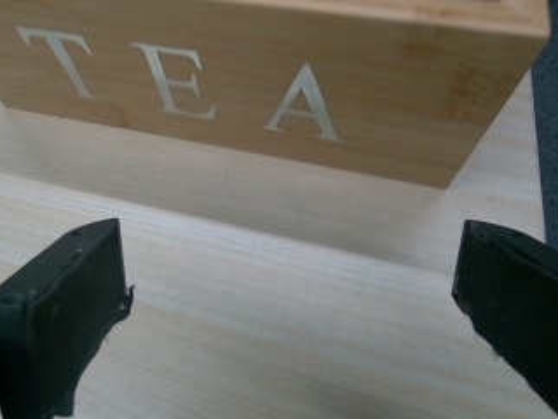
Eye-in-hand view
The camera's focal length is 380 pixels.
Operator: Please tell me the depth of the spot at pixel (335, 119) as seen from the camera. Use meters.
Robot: 0.146 m
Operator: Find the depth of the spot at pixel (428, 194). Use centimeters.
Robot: 16.6 cm
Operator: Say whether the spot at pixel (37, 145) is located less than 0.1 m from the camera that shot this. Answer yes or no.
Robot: no
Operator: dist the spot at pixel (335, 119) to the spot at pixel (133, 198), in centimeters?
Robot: 9.5 cm
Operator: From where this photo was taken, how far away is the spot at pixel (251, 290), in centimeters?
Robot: 14.6 cm
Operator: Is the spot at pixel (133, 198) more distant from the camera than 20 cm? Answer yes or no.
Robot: no
